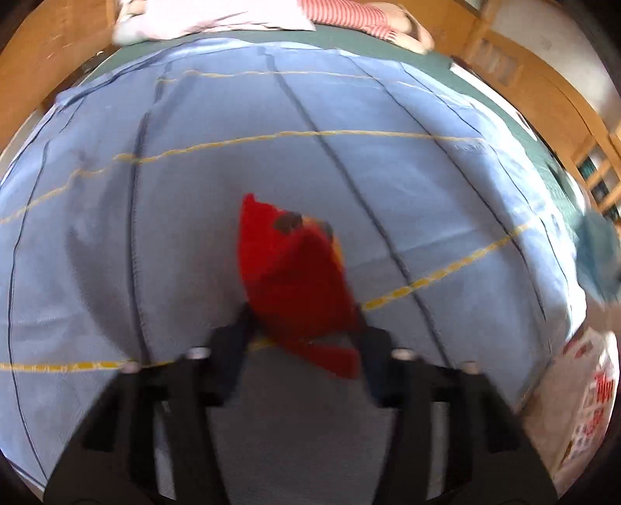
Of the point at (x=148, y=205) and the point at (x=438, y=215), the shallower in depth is the point at (x=148, y=205).
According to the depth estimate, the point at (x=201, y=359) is 0.071 metres from the camera.
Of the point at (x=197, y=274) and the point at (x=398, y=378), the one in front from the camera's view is the point at (x=398, y=378).
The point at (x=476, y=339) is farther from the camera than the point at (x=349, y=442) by 0.038 metres.
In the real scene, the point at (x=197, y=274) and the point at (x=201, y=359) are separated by 0.064 metres, point to point.
